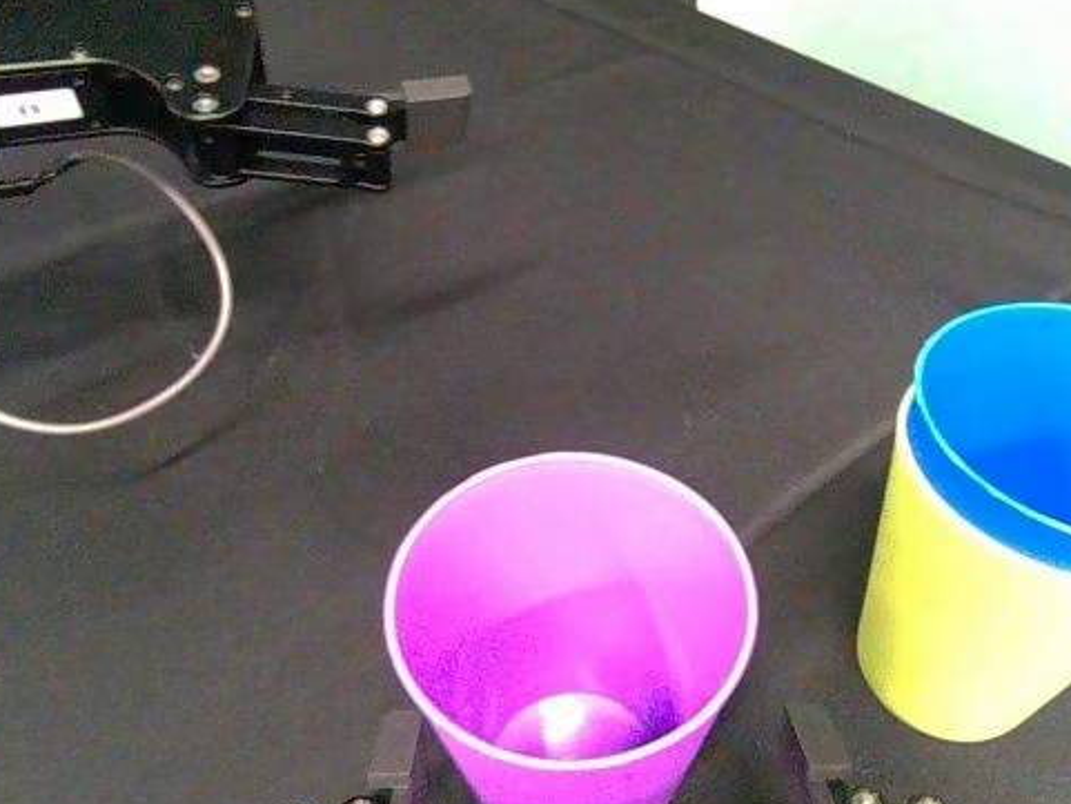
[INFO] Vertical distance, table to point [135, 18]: 12.3 cm
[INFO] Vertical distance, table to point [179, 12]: 12.2 cm
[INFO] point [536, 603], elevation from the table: 4.3 cm
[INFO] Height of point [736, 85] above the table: 0.0 cm
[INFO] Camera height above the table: 20.9 cm
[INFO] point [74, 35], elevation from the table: 12.3 cm
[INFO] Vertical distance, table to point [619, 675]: 1.8 cm
